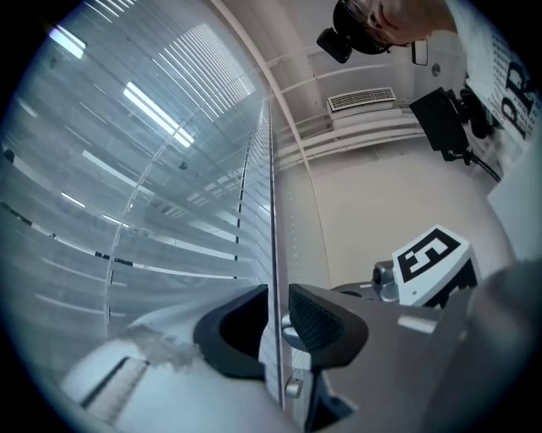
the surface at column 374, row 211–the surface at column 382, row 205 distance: 0.14 meters
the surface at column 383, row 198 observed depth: 1.36 meters
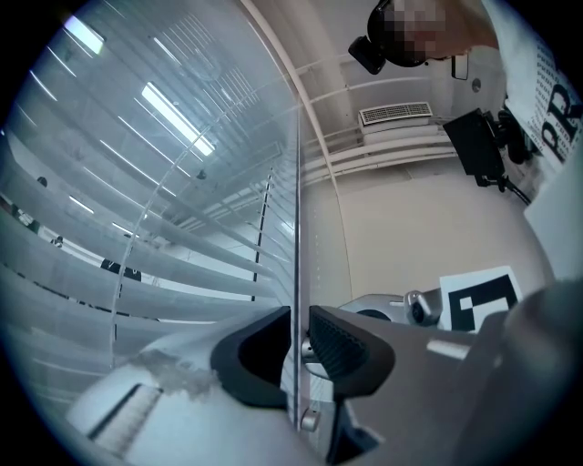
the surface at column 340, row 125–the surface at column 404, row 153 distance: 0.96 meters
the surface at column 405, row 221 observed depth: 1.41 meters
